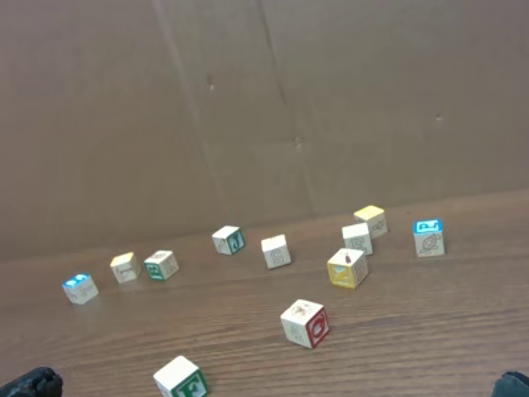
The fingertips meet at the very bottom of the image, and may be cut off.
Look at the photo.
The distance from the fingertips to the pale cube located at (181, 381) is 280 millimetres.
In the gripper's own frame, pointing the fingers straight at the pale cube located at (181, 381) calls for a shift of 88 millimetres left and 181 millimetres down.
